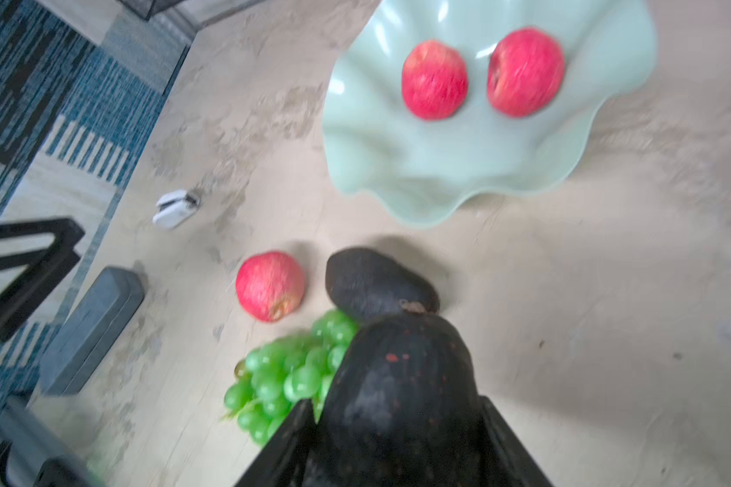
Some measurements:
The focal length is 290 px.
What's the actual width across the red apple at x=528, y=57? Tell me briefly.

Edge to edge, the red apple at x=528, y=57 spans 5.2 centimetres.

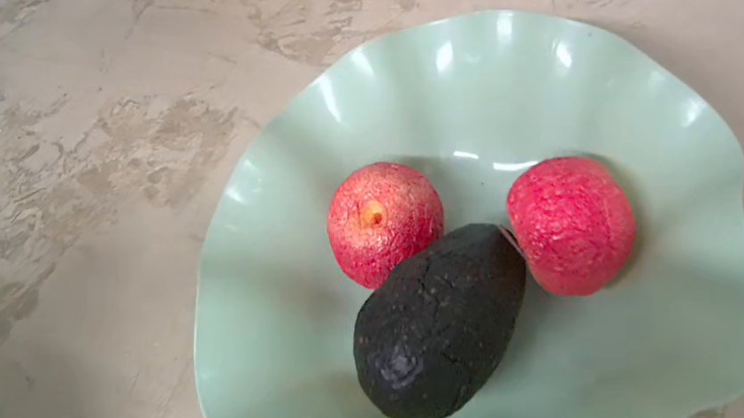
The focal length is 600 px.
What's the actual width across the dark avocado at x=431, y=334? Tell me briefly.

Edge to edge, the dark avocado at x=431, y=334 spans 5.2 centimetres.

